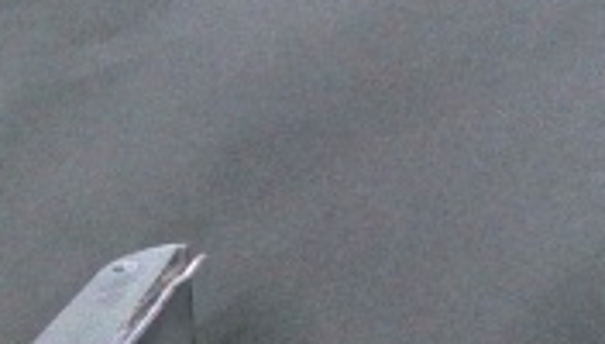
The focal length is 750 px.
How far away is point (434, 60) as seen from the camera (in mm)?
141

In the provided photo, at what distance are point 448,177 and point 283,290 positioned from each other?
0.035 m

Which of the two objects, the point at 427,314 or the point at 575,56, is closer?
the point at 427,314

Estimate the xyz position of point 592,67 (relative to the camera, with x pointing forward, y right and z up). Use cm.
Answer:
(13.7, 5.4, 1.9)

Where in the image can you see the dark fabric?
(448,46)

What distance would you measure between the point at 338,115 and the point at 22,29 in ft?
0.216

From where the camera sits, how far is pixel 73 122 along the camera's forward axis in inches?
5.43

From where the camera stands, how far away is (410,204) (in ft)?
0.408

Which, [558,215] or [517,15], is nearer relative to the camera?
[558,215]

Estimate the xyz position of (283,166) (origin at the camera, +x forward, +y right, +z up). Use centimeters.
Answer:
(13.0, -0.3, 0.1)

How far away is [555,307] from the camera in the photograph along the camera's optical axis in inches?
4.25

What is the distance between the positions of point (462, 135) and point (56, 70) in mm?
77

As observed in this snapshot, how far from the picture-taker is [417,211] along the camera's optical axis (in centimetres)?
12.3

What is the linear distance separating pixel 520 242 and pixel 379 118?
0.035 m

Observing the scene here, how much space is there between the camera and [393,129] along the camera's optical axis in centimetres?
13.4

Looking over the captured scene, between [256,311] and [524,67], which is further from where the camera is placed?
[524,67]

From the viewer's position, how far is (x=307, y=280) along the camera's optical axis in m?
0.117

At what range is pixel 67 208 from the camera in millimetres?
126
